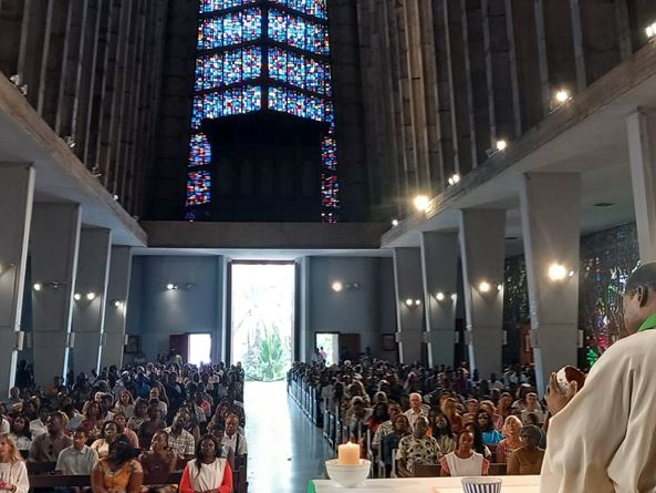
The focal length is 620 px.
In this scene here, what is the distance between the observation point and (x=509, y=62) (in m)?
14.5

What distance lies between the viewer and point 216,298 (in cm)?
2834

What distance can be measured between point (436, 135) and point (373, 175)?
28.8 feet

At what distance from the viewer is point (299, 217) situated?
1132 inches

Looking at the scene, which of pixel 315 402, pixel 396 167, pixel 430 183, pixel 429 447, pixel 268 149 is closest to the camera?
pixel 429 447

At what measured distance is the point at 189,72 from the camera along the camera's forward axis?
105ft

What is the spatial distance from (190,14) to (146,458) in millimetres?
30504

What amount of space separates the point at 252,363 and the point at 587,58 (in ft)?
78.0

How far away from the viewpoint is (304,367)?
21619 mm

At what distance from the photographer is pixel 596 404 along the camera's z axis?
5.02 ft

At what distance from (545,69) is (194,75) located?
2379 centimetres

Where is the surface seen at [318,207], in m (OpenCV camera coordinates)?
(-0.47, -1.81, 29.08)

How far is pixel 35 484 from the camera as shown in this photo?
5.39 m

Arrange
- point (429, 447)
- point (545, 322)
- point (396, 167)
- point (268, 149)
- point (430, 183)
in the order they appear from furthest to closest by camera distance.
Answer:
point (268, 149) > point (396, 167) > point (430, 183) > point (545, 322) > point (429, 447)

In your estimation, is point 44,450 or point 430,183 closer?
point 44,450

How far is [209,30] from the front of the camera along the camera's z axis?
32975mm

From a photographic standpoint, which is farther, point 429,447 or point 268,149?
point 268,149

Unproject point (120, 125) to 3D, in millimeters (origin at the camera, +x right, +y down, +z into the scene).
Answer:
(-7033, -4078, 21107)

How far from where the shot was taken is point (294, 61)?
32.6m

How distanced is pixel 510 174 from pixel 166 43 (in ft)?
79.4

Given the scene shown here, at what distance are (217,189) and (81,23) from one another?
13306mm

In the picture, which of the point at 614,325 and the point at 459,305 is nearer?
the point at 614,325

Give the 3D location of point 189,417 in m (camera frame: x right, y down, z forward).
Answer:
(-1.75, 2.15, 7.88)
